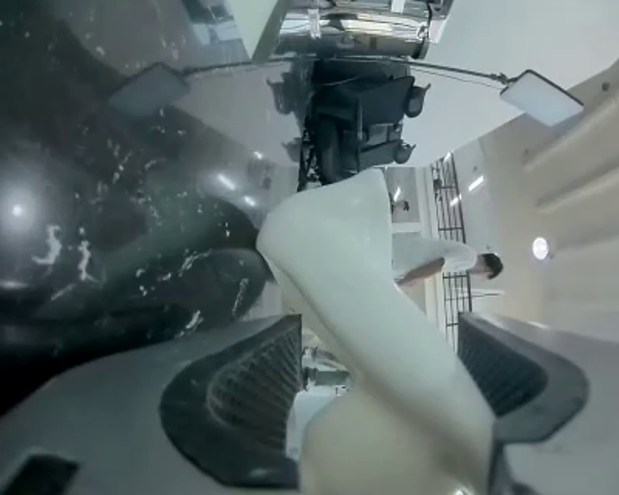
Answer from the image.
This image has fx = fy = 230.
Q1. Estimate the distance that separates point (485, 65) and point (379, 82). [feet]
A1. That's roughly 4.4 feet.

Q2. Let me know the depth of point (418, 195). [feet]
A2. It's about 19.3 feet away.

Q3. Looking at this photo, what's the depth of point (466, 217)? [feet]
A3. About 19.7 feet.

